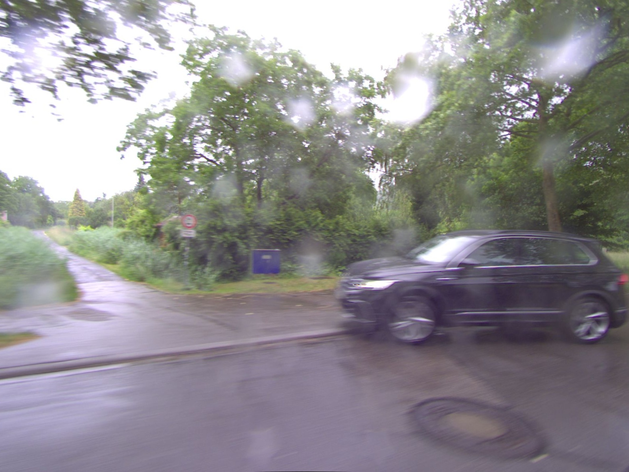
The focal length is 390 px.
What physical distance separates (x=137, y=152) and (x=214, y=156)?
500cm

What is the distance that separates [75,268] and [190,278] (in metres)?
4.83

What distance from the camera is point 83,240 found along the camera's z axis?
32.3 meters

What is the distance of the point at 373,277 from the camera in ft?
18.3

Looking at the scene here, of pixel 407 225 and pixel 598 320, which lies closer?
pixel 598 320

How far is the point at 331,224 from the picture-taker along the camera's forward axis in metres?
21.8

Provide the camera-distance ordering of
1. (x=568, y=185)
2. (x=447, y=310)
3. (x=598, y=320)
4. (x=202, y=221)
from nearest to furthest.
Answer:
1. (x=447, y=310)
2. (x=598, y=320)
3. (x=202, y=221)
4. (x=568, y=185)

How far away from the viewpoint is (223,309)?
18.4 meters

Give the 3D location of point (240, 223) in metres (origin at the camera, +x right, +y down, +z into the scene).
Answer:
(-3.55, -0.59, 18.56)

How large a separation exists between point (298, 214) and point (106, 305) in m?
11.3

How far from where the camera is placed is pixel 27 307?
11.7 metres

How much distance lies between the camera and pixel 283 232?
19.8m

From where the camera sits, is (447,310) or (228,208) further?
(228,208)

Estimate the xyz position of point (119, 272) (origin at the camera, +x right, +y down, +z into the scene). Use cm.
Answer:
(-1022, 184, 2004)

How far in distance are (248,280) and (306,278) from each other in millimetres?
2653

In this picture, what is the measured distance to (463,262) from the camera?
5616 millimetres

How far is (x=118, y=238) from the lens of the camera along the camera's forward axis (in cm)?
2755

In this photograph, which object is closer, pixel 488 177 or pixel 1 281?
pixel 1 281

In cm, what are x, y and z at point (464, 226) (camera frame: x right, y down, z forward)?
(1105, -67, 2890)

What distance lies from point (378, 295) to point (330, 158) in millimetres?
19553

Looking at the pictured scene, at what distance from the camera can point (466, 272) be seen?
5.65 meters

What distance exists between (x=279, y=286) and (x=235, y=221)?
4583 mm

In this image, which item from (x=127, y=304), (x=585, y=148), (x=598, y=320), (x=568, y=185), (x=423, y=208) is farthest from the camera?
(x=568, y=185)
